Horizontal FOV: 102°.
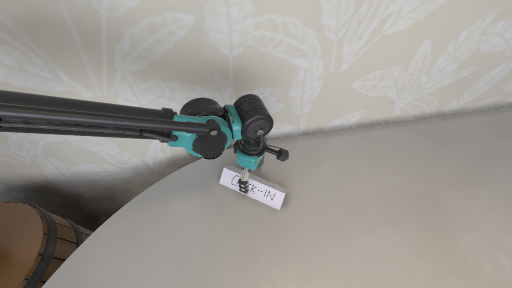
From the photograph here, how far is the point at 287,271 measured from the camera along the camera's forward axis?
1.766 feet

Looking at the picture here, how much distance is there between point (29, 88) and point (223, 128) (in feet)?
1.683

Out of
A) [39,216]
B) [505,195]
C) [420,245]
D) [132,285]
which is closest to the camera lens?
[132,285]

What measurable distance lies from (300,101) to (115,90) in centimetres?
54.2

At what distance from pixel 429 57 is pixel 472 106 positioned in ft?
1.607

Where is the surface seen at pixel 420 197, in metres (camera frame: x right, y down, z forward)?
(0.529, 0.172, 0.671)

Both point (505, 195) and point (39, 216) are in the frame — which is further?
point (505, 195)

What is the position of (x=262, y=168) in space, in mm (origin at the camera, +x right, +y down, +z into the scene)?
(23, 86, 733)

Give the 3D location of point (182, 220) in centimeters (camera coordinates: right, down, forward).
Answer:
(-21.7, 22.6, 61.7)

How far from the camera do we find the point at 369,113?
0.821 metres

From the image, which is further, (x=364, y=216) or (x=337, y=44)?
(x=364, y=216)

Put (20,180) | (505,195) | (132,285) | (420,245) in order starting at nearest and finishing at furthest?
1. (132,285)
2. (420,245)
3. (505,195)
4. (20,180)

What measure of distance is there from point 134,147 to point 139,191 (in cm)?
31.9

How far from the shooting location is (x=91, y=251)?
0.562 metres

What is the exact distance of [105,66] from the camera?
19.59 inches

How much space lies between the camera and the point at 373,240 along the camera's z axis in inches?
23.15

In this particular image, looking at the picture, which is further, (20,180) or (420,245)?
(20,180)

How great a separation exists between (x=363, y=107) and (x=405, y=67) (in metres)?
0.175

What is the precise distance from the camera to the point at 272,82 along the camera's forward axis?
0.622m

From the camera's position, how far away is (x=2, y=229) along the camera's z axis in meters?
0.596

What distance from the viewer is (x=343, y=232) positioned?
0.601 meters

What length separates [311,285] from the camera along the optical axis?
1.706 feet

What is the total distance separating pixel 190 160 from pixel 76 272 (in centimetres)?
44.8
